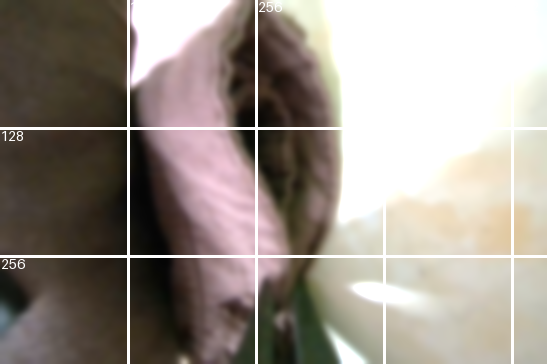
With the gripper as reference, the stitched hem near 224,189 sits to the left.
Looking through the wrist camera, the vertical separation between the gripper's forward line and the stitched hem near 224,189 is 0.05 metres up.
